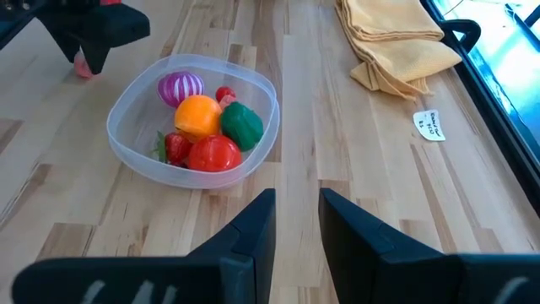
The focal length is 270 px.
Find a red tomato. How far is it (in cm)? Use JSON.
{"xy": [214, 154], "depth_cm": 27.9}
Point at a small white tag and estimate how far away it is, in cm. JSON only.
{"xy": [426, 117], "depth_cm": 40.9}
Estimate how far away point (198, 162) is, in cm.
27.8
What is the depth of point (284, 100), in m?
0.39
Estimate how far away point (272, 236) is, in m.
0.09
